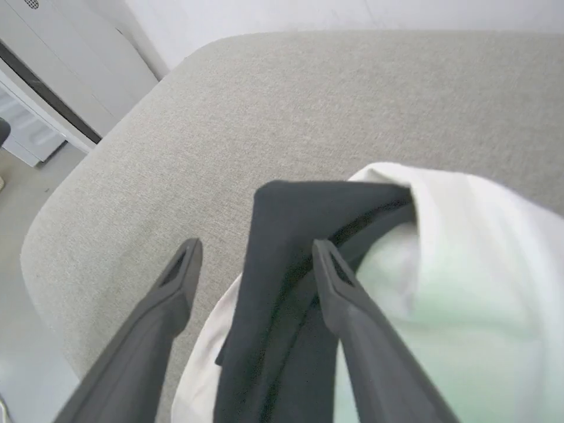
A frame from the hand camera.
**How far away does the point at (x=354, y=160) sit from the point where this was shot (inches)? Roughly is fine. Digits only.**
8

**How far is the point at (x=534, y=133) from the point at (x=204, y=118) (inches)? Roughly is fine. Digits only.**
11

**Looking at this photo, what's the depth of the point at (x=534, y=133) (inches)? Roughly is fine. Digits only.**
7

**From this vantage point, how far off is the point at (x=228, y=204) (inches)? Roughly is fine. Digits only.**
9

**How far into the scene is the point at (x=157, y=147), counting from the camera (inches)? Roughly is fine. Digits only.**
12

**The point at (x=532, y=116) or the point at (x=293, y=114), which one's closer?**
point at (x=532, y=116)

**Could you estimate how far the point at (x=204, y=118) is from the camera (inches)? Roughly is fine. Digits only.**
12

